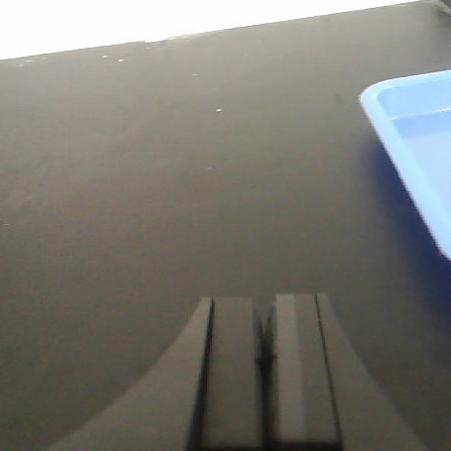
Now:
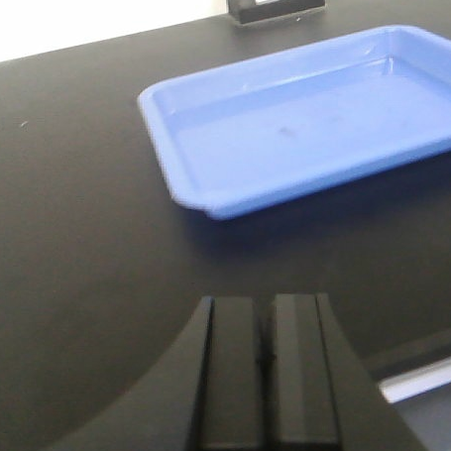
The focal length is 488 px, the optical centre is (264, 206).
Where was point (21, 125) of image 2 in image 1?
[215, 110]
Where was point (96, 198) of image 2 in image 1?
[312, 219]
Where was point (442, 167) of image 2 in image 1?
out of view
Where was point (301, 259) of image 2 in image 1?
out of view
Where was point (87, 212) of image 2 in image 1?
[304, 236]
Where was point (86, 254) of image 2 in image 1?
[311, 296]
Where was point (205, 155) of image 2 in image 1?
[446, 182]
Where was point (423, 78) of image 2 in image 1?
out of view
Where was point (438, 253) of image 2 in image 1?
out of view
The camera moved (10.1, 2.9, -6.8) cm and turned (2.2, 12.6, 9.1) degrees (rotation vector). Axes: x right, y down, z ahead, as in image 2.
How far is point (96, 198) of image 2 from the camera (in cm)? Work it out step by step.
Match in image 1: (312, 219)
Lens distortion: small
With the camera's turn undone = (312, 219) rotated by (-2.2, -12.6, -9.1) degrees = (208, 239)
Disparity in x = 208 − 96 = 112 px
Pixels from centre = 208 − 264 = -56 px
Depth = (focal length × move right − pixels from centre × move ahead) ÷ disparity = (488 × 10.1 − (-56) × (-6.8)) ÷ 112 = (4928.8 − 380.8) ÷ 112 = 4548 ÷ 112 = 40.6 cm
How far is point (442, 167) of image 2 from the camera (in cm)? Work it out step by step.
Match in image 1: out of view, so can't triangulate
Depth ≈ 37.7 cm
